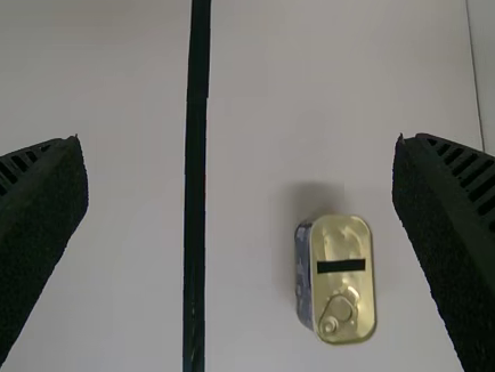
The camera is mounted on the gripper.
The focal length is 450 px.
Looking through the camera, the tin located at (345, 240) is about 0.372 m away.
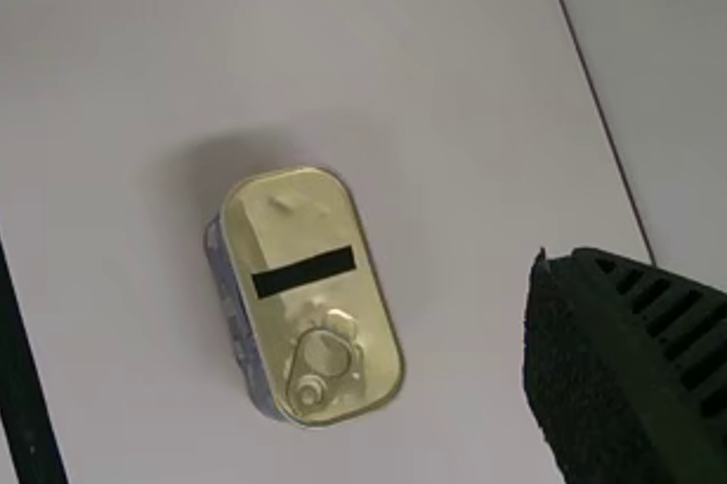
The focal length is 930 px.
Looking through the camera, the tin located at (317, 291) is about 0.365 m away.
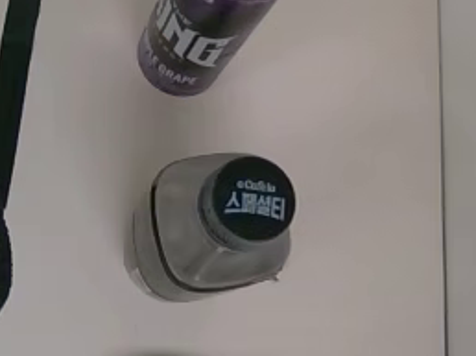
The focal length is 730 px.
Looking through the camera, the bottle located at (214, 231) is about 0.314 m away.
